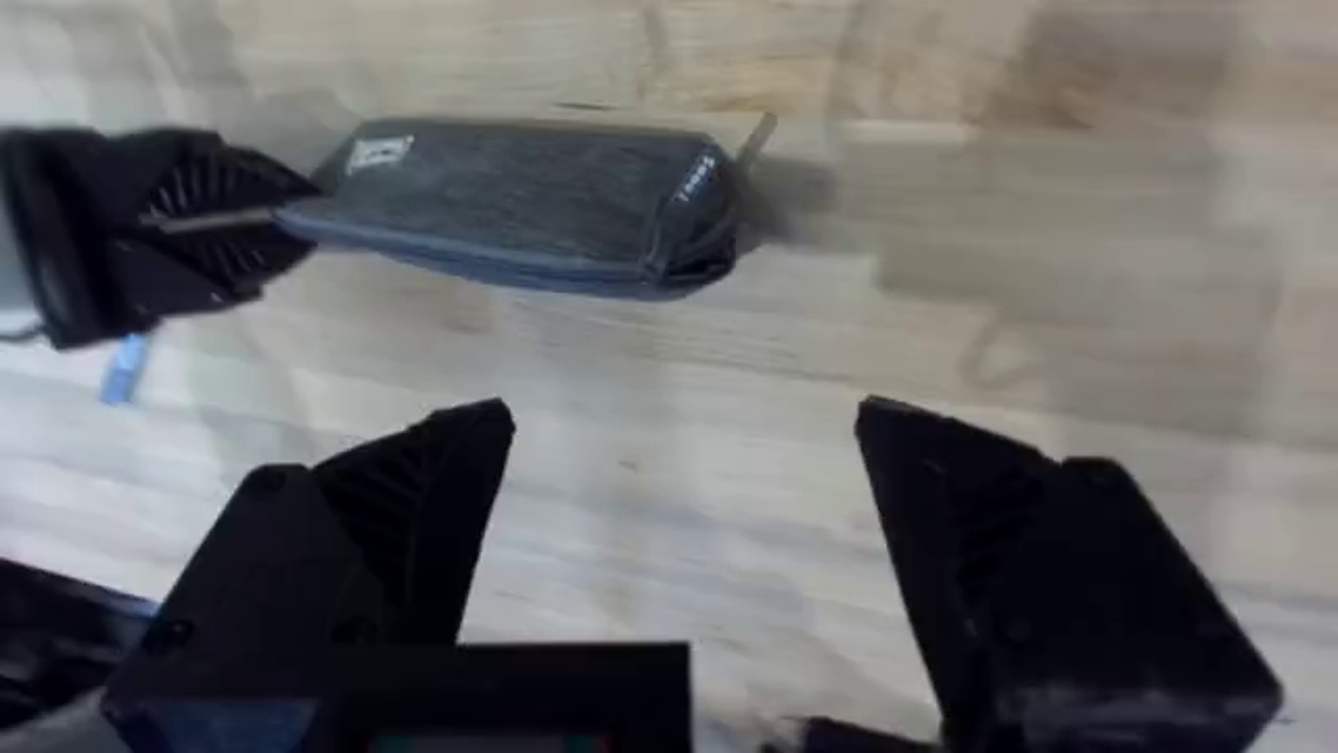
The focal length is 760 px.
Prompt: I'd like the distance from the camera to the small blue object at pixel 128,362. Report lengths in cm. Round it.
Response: 58 cm

